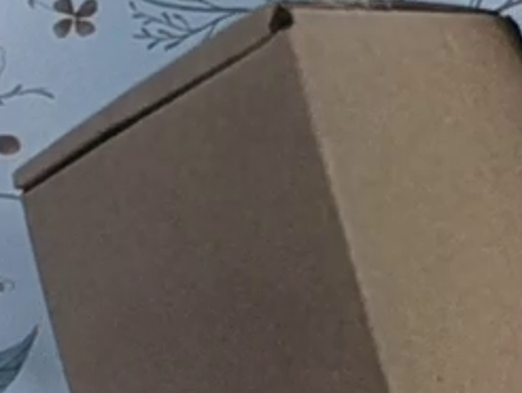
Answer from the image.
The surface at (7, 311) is 0 cm above the tabletop.
